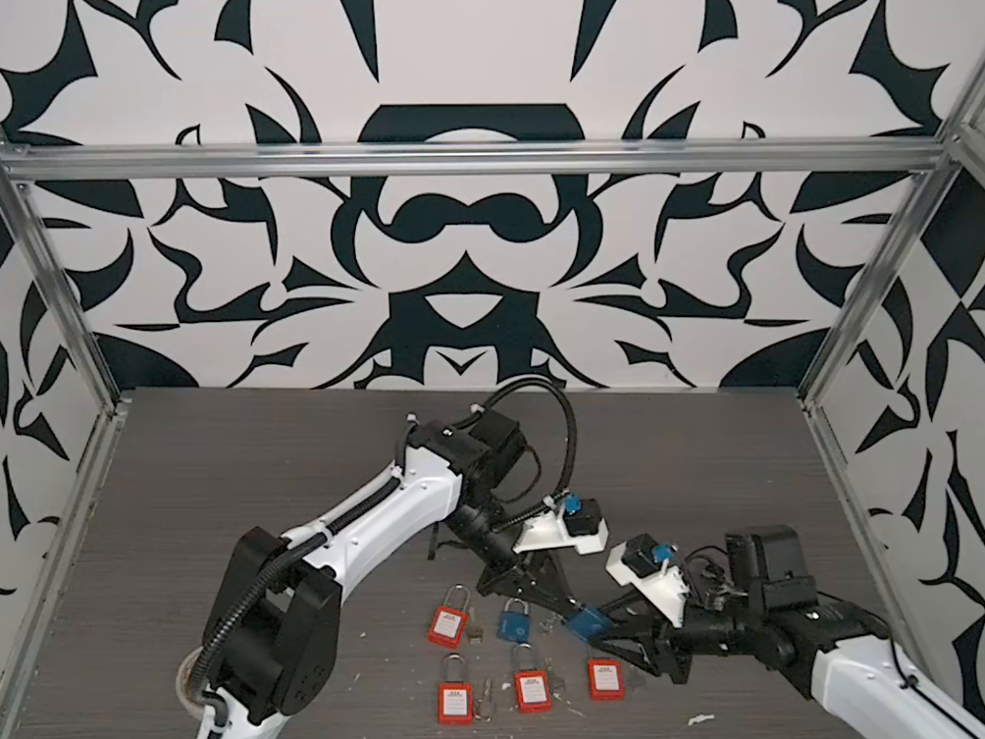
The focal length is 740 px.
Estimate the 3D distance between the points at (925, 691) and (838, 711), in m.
0.068
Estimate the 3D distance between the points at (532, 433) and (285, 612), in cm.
75.1
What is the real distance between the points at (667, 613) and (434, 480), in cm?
27.1
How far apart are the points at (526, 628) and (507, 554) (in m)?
0.231
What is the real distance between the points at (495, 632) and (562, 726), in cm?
14.2
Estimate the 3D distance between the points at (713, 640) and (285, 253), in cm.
77.9
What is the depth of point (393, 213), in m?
1.049
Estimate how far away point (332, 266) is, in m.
1.109
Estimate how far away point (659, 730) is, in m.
0.892
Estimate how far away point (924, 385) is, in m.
1.019
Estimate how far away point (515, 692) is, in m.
0.904
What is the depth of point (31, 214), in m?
1.014
